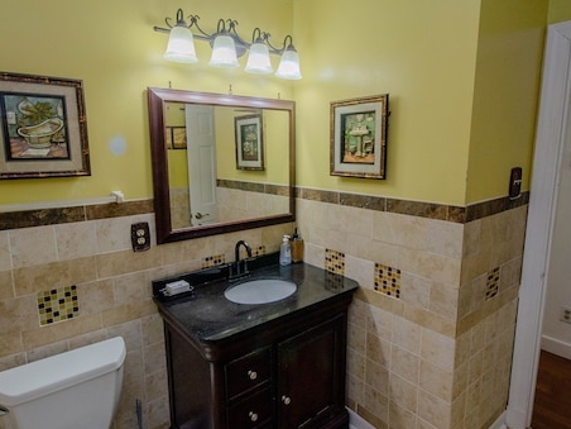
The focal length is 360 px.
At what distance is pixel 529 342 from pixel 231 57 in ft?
7.14

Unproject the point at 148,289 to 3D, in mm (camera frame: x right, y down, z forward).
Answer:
(-680, 366, 1735)

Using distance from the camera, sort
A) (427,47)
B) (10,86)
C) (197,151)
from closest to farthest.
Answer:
(10,86) < (427,47) < (197,151)

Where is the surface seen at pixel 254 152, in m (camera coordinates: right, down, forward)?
(-0.19, -0.36, 2.07)

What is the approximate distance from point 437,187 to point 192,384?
1403 millimetres

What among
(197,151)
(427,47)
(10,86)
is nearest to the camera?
(10,86)

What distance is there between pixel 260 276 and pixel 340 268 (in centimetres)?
45

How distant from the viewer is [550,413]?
2260 millimetres

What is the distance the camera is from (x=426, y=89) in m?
1.57

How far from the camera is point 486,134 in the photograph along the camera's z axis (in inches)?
61.2

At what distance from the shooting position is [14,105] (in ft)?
4.30

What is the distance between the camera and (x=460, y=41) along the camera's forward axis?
1.45 meters

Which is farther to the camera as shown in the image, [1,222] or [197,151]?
[197,151]

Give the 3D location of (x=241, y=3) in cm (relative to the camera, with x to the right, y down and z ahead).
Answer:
(-24, -114, 187)

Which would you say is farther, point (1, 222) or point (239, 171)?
point (239, 171)

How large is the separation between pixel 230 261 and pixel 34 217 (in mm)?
974

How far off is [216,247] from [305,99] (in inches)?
39.9

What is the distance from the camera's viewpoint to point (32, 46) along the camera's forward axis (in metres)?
1.33

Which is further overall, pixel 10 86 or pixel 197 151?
pixel 197 151

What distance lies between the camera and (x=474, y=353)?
5.74ft

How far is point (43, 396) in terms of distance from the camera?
129 centimetres

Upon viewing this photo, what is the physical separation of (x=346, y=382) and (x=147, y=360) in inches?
44.3

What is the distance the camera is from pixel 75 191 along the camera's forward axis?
4.88ft
